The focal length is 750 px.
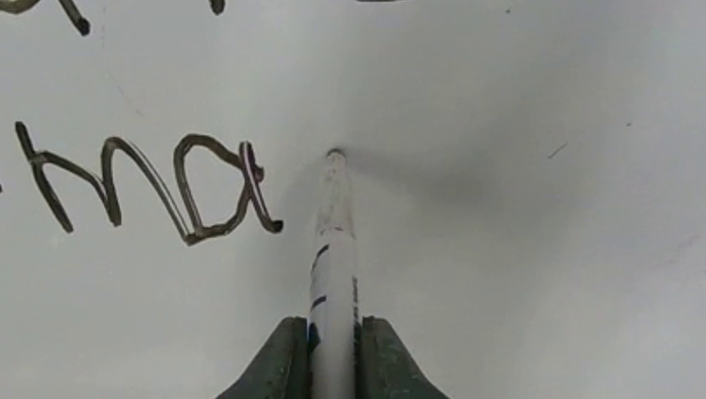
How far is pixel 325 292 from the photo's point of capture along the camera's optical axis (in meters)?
0.144

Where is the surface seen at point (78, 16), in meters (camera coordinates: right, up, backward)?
(-0.062, 0.042, -0.172)

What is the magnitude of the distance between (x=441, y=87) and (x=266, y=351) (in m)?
0.082

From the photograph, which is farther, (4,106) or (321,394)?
(4,106)

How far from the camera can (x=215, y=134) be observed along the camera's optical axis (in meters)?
0.187

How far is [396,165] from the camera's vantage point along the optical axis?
0.622ft

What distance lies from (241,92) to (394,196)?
1.85 inches

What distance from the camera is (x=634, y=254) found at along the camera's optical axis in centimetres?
20.1

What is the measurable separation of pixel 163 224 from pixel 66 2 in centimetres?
6.3

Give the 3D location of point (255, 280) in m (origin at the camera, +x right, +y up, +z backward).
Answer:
(-0.028, -0.023, -0.214)

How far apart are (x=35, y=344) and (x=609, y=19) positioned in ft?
0.628

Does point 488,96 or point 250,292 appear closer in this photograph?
point 488,96

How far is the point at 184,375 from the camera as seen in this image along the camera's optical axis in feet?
0.783

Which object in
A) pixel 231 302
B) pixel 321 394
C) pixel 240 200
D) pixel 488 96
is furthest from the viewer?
pixel 231 302

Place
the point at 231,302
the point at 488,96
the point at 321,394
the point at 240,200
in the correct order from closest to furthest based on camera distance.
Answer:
1. the point at 321,394
2. the point at 488,96
3. the point at 240,200
4. the point at 231,302

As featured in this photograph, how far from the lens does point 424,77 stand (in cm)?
17.6

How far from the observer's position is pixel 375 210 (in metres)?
0.198

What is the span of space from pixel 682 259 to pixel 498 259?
4.9 cm

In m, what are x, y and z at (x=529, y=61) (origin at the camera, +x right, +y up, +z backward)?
(0.040, 0.031, -0.172)

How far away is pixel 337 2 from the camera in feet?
0.548

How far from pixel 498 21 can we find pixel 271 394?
0.103 m

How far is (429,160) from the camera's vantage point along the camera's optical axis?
0.618 feet
